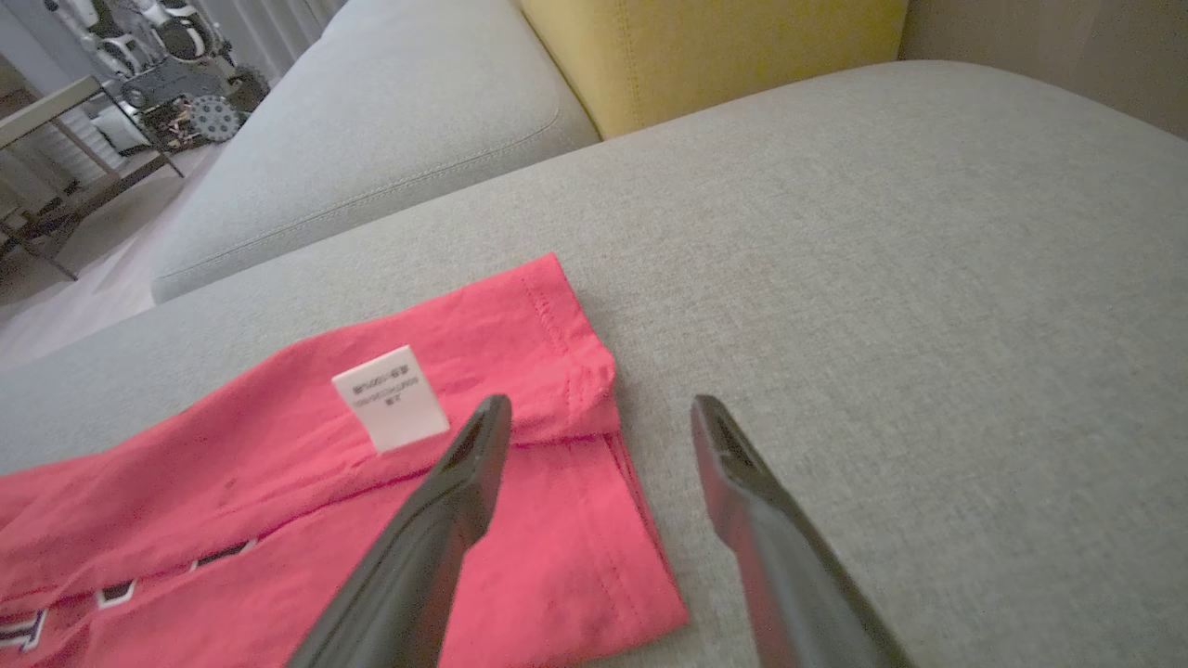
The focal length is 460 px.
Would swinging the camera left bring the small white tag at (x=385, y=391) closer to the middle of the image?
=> yes
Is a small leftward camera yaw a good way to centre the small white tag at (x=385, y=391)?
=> yes
